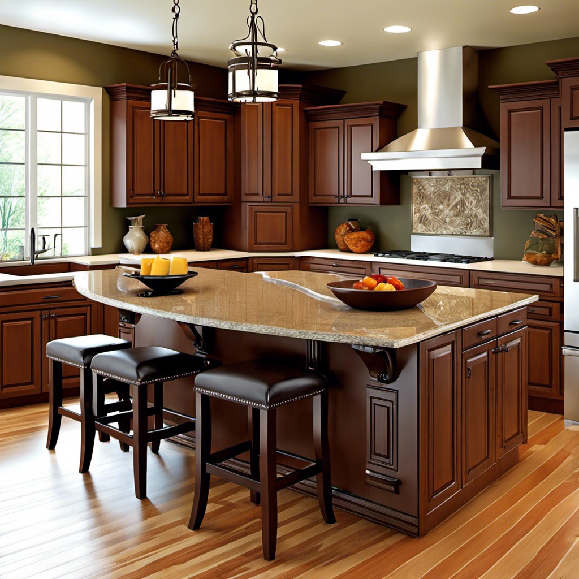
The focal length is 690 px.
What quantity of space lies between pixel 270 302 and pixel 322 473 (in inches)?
33.4

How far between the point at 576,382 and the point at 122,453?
2927 millimetres

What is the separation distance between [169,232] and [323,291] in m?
3.13

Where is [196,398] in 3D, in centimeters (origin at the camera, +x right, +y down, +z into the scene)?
(-41, 48, 300)

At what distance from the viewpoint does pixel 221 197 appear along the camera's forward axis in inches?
259

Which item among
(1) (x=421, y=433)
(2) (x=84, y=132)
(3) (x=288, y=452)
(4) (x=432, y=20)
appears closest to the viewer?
(1) (x=421, y=433)

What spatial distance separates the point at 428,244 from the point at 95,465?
12.2 feet

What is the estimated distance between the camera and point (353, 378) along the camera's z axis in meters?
3.06

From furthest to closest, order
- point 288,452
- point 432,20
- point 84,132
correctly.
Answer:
point 84,132
point 432,20
point 288,452

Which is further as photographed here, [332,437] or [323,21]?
[323,21]

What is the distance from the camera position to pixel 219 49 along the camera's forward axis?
596cm

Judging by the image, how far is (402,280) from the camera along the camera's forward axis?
11.8ft

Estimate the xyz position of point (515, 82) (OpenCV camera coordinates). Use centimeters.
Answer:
(187, -171, 566)

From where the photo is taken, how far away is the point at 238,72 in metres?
2.95

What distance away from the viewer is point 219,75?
22.4 feet

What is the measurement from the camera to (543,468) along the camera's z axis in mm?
3734

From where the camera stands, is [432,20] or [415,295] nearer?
[415,295]

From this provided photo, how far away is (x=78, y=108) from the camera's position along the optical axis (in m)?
5.89

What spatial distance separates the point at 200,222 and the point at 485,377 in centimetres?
387

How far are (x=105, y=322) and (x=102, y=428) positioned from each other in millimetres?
1897

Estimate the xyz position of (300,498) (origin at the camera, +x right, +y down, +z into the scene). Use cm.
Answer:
(5, 102, 333)

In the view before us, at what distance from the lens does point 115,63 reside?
5.99 meters

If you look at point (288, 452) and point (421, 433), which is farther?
point (288, 452)
